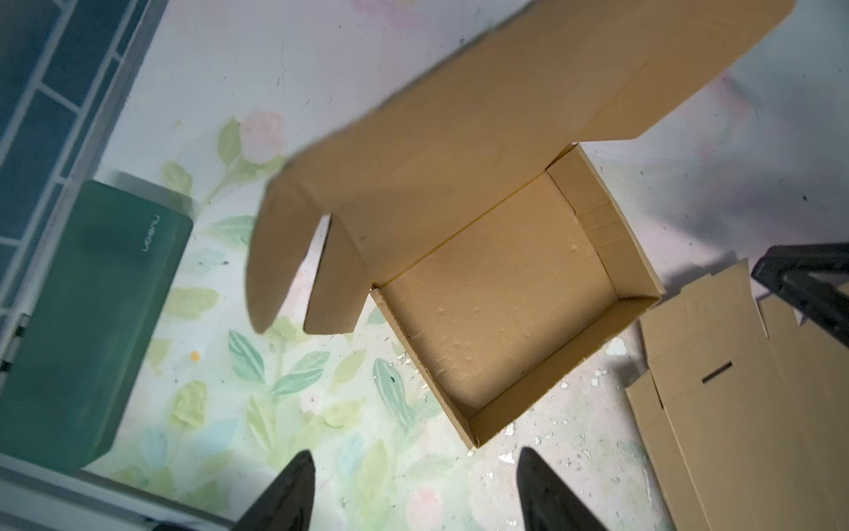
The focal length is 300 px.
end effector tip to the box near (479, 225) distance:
222 millimetres
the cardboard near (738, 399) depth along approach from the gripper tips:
154 millimetres
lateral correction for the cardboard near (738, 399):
right
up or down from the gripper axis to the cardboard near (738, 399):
down
